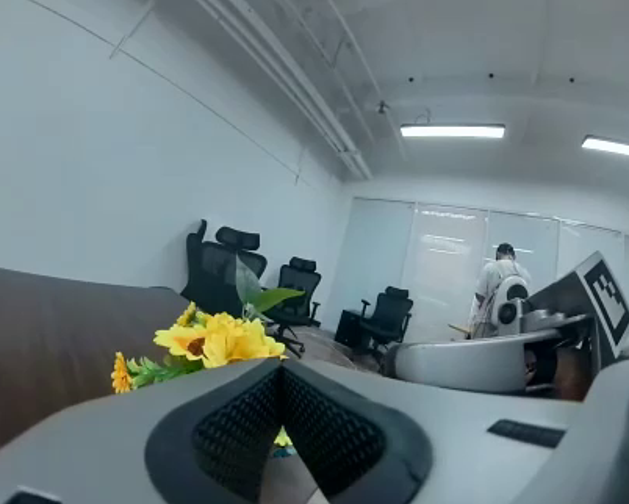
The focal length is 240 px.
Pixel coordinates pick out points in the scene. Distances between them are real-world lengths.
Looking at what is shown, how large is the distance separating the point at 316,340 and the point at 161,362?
292.2 centimetres

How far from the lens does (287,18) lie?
75.17 inches

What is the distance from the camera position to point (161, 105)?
4.592ft

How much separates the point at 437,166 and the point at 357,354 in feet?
10.089

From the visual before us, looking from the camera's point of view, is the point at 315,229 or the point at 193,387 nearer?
the point at 193,387

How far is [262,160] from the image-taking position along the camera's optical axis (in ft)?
8.020

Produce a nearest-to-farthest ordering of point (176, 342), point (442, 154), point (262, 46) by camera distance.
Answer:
point (176, 342) < point (262, 46) < point (442, 154)

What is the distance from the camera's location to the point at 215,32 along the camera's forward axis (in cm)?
155.0

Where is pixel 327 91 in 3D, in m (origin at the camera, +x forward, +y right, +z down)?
(2.982, 0.241, -2.306)

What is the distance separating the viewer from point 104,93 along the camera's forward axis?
40.05 inches

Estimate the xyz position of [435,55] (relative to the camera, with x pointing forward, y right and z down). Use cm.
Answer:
(214.4, 151.0, -227.6)

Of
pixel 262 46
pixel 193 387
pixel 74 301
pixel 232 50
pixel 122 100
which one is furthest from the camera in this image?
pixel 232 50

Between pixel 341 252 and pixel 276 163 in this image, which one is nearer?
pixel 276 163

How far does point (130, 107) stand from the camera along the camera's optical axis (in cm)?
120.8

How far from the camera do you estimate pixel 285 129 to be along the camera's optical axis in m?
2.690

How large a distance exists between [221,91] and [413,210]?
10.162ft

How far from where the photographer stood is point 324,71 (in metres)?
2.700

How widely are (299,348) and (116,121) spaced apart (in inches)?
111.82

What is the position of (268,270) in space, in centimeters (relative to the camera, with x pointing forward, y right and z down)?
(283.3, -56.1, 22.4)

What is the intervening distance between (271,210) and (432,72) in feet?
8.961

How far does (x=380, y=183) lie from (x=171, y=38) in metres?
3.479

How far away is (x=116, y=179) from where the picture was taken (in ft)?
4.155

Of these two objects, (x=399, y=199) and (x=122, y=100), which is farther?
(x=399, y=199)
